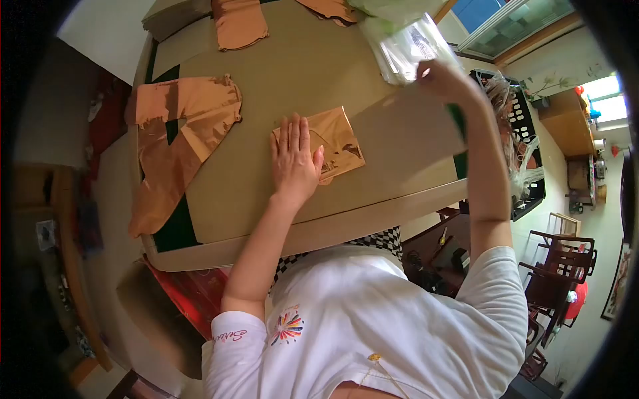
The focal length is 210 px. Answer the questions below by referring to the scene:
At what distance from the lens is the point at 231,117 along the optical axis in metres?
0.350

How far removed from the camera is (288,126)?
36.3 centimetres

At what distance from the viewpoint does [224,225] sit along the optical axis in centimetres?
35.4

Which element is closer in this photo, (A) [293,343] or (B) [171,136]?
(A) [293,343]

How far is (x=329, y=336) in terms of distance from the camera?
22.7cm

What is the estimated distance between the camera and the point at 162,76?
33.1 cm

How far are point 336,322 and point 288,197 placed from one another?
206mm

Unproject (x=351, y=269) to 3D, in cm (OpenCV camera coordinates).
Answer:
(5.1, 13.6, 36.9)

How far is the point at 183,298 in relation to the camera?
0.392m

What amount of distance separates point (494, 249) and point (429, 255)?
622 millimetres

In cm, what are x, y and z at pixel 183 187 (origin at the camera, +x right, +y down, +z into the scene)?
(-29.2, -2.1, 35.0)

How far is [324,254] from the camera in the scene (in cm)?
48.2

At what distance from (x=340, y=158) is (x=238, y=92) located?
25.1cm

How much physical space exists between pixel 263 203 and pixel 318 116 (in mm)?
190

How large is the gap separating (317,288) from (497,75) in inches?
28.25

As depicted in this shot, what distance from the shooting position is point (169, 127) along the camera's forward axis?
1.115 ft

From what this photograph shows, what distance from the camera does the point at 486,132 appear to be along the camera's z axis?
20.8cm

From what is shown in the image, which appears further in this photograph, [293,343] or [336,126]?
[336,126]

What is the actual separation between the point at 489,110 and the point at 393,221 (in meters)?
0.332

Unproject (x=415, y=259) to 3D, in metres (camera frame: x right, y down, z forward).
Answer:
(0.365, 0.248, 0.742)
